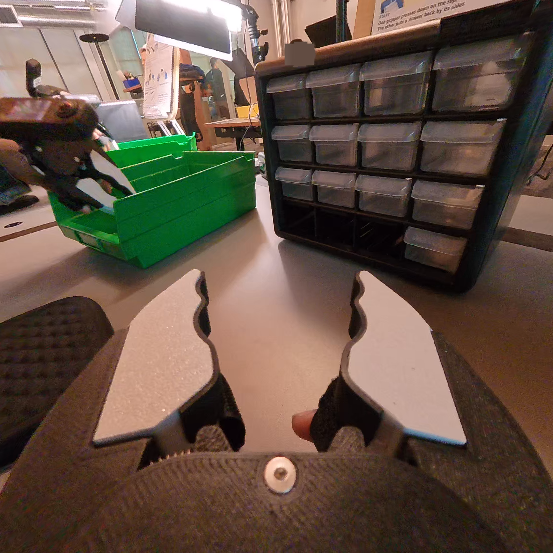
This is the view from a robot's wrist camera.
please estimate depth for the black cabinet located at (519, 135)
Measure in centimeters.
~18.8cm
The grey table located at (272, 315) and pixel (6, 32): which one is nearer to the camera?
the grey table located at (272, 315)
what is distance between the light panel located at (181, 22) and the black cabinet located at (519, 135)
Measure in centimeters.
~85.1cm
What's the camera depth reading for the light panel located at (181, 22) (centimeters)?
~71.2cm
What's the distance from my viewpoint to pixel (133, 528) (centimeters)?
~4.2cm
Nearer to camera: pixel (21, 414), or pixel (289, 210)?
pixel (21, 414)
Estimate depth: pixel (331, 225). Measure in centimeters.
~37.9cm
